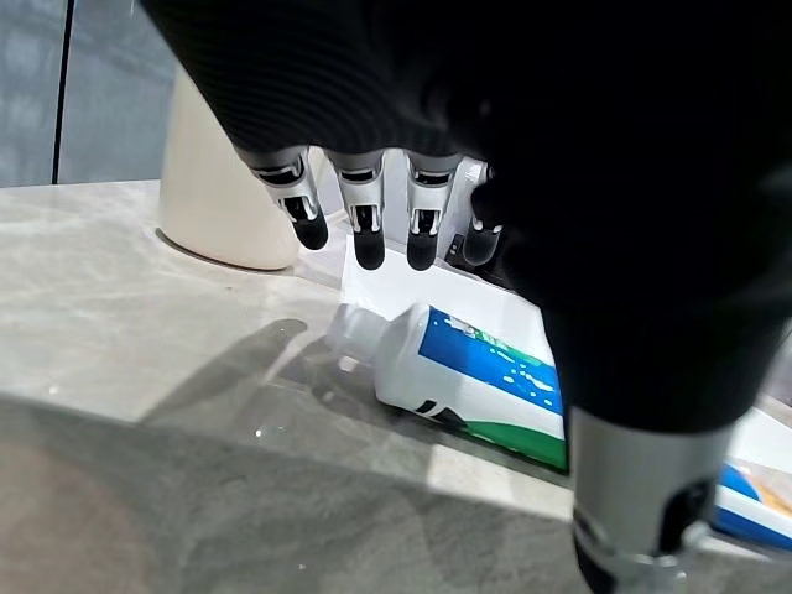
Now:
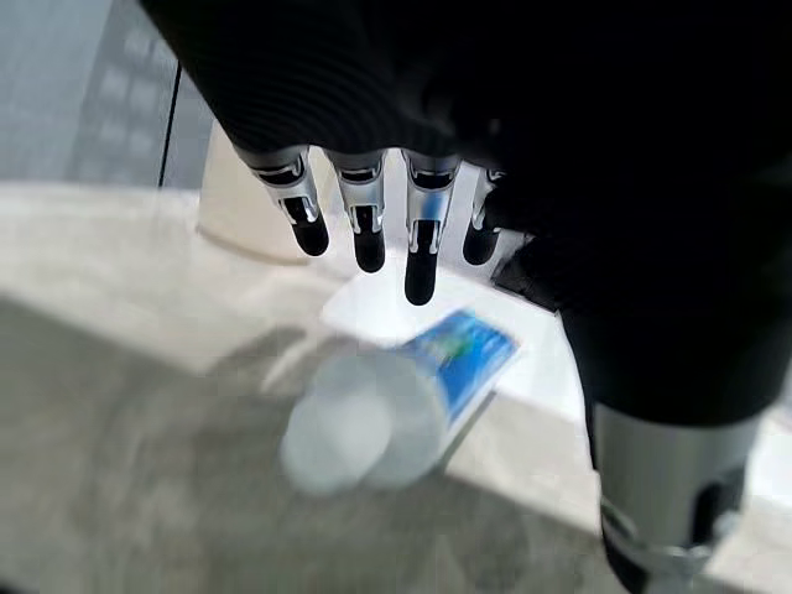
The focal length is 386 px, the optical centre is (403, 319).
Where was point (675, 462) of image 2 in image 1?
on the gripper
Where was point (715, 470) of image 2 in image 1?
on the gripper
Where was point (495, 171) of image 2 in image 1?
on the gripper
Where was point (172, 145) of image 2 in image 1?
[67, 115]
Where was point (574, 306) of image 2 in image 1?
on the gripper
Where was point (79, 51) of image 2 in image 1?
out of view
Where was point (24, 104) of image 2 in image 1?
out of view
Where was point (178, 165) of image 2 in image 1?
[77, 139]
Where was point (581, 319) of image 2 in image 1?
on the gripper
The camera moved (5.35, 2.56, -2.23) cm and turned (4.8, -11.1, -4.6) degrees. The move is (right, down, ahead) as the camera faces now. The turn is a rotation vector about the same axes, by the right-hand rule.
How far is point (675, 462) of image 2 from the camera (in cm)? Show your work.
Match in image 1: it moves with the camera, so can't triangulate
Depth ≈ 6.8 cm
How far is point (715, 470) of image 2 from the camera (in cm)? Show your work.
Match in image 1: it moves with the camera, so can't triangulate
Depth ≈ 6.8 cm
